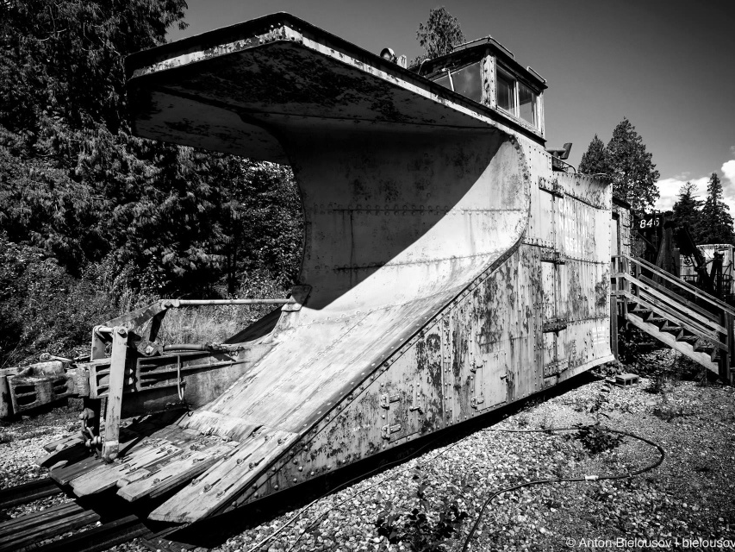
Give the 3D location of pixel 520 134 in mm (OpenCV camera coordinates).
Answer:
(2247, -2069, 6701)

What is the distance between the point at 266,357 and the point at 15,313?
780 centimetres

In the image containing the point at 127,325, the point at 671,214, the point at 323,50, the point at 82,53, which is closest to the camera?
the point at 323,50

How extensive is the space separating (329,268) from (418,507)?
12.5ft

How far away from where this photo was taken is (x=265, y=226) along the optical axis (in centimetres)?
2198

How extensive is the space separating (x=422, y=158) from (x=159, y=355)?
4.59 m

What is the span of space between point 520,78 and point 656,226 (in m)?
13.7

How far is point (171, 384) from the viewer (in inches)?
190

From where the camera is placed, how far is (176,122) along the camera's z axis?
5690 millimetres

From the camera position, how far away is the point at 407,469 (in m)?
4.89

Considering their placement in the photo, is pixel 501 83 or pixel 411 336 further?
pixel 501 83

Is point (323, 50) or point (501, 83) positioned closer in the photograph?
point (323, 50)

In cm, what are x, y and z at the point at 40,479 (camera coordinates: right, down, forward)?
(-364, 226, 490)

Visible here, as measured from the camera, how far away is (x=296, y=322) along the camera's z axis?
259 inches

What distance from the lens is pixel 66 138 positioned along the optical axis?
1342cm

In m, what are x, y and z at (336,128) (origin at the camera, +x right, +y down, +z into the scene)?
(-0.45, -2.13, 6.53)

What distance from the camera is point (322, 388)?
14.9 ft

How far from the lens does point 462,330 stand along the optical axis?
523 centimetres

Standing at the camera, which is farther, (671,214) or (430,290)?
(671,214)

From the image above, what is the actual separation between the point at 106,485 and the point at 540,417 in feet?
18.6

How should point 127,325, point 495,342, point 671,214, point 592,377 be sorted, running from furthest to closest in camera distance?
1. point 671,214
2. point 592,377
3. point 495,342
4. point 127,325

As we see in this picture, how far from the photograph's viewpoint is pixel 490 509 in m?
4.00

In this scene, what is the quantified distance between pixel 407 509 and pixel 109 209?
522 inches
